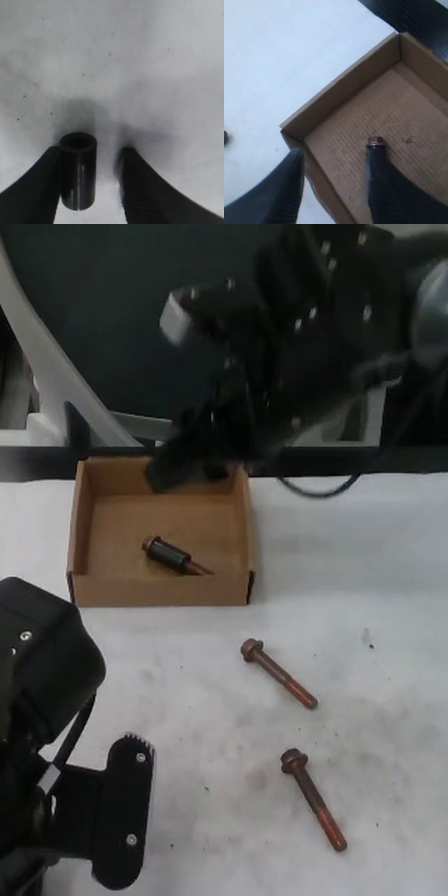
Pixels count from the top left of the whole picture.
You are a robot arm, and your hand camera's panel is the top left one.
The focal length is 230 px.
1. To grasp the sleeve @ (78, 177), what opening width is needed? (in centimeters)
1.5 cm
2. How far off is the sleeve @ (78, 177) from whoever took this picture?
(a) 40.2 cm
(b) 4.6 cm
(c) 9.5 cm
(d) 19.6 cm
c
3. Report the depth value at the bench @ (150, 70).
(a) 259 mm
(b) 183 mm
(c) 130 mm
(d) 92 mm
d
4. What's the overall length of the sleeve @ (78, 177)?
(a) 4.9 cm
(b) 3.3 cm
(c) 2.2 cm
b
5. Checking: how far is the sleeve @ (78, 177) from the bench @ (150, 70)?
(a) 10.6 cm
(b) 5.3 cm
b
